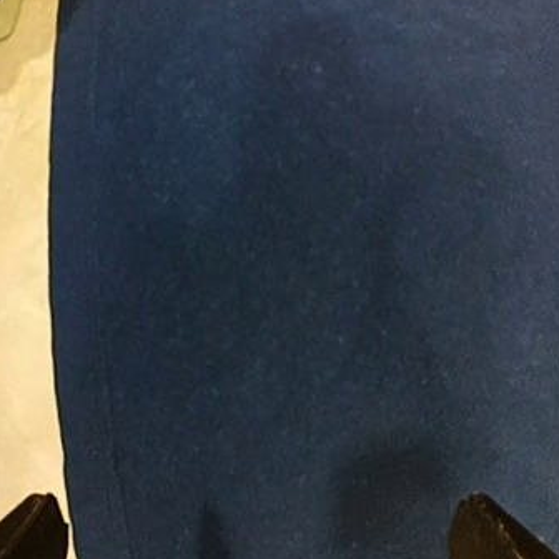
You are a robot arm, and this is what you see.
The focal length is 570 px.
**Is rightward gripper motion going to take it toward the navy garment @ (386,265)? Return JSON.**
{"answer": true}

**Along the gripper's pointing axis, does a displacement of 2 in bring the fingertips beyond the plane level with the navy garment @ (386,265)? Return JSON.**
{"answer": false}

